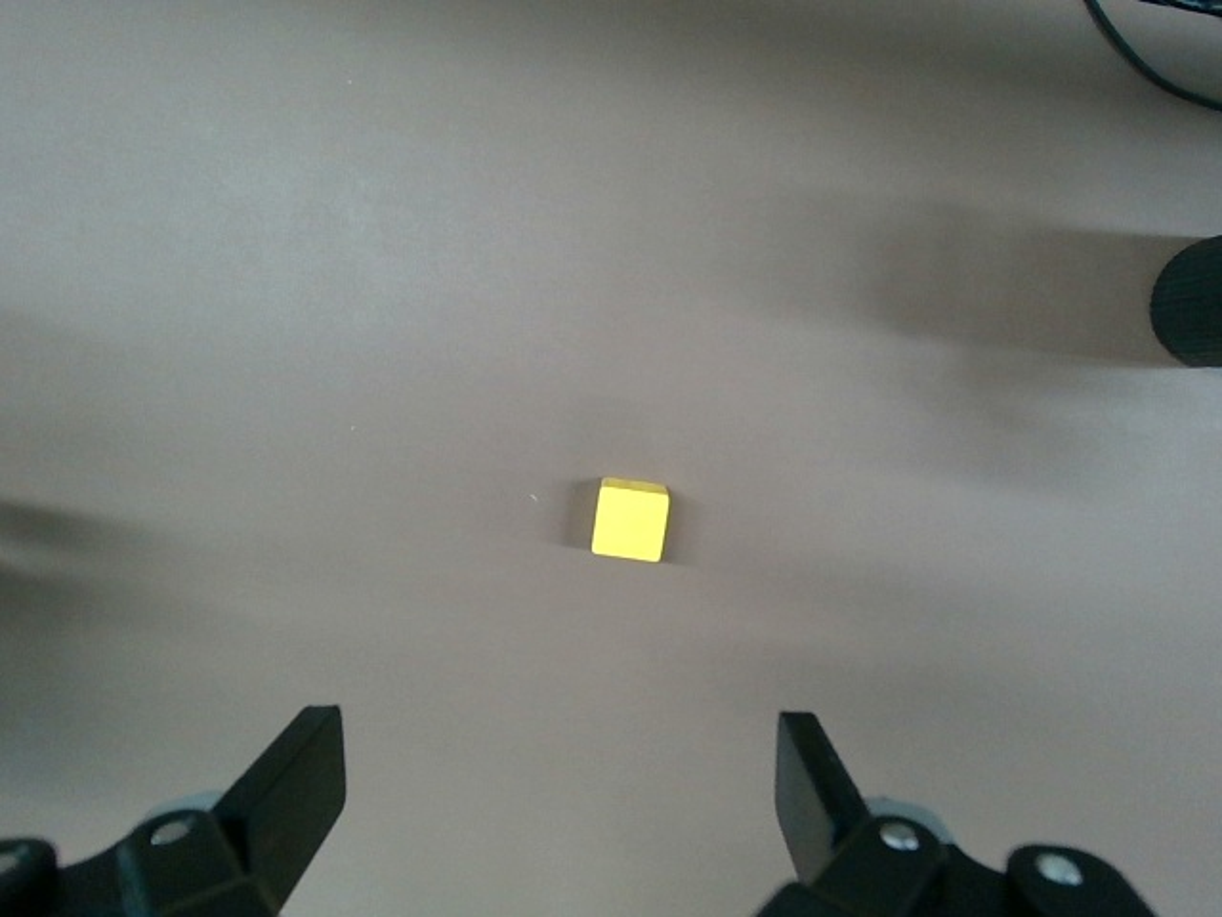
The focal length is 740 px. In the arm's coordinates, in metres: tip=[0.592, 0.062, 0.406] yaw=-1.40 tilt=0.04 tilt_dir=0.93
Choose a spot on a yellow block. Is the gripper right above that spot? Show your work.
Yellow block: pixel (634, 507)
Where the gripper would land: (609, 500)
Offset right in the picture ≈ 0.018 m
Offset up in the picture ≈ -0.004 m
Picture right, in the arm's axes = (cos(yaw), sin(yaw)) = (cos(-1.40), sin(-1.40)) = (0.170, -0.985)
Picture up, in the arm's axes = (-sin(yaw), cos(yaw)) = (0.985, 0.170)
Move = offset right · picture right + offset up · picture up = 0.018 · (0.170, -0.985) + (-0.004) · (0.985, 0.170) = (-0.001, -0.018) m
New position = tip + move = (0.592, 0.062) + (-0.001, -0.018) = (0.591, 0.044) m
Distance to move = √((-0.001)² + (-0.018)²) = 0.018 m
Lined up (within 0.02 m)? 0.018 < 0.02, so yes
